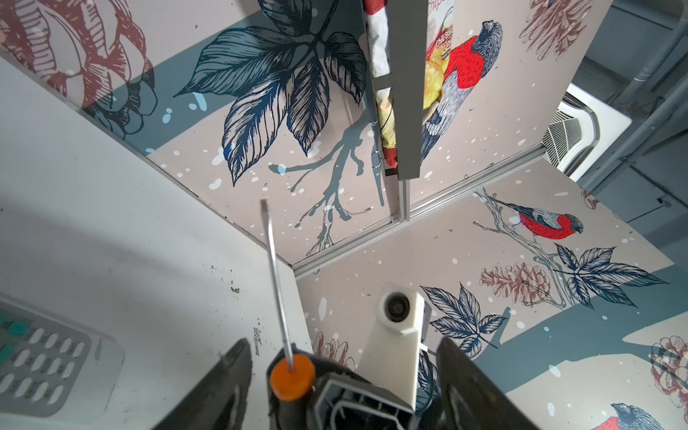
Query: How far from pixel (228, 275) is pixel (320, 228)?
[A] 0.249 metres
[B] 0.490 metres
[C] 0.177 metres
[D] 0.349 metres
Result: D
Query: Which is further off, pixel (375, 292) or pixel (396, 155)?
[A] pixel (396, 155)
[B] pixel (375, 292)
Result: B
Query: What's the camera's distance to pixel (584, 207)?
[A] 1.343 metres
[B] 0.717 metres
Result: B
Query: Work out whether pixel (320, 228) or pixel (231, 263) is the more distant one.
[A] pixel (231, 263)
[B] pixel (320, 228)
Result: B
